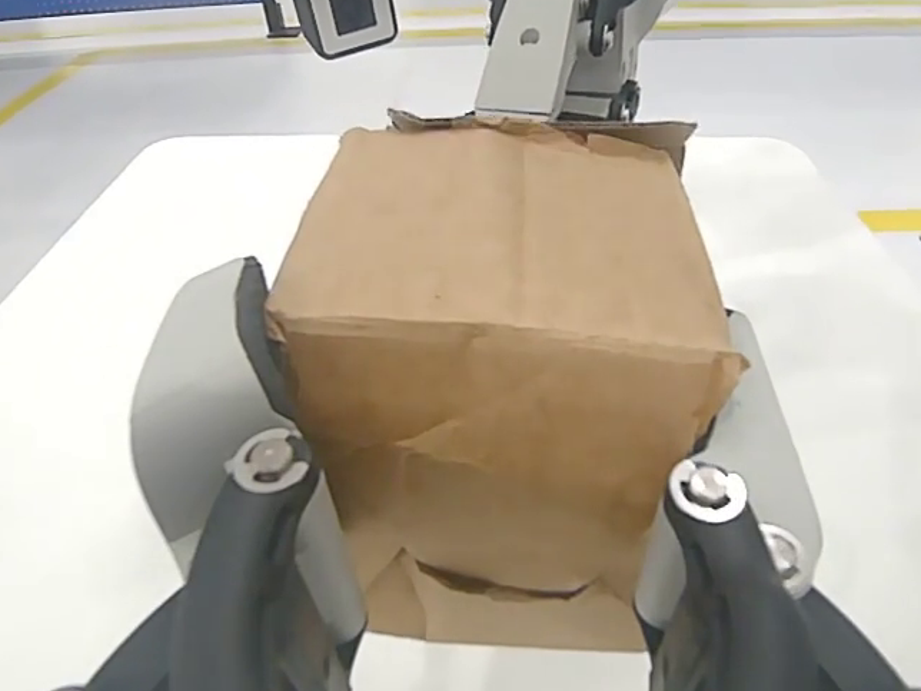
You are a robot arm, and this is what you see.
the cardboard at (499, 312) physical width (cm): 6.3
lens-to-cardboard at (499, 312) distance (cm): 9.7
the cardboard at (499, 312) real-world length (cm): 9.8
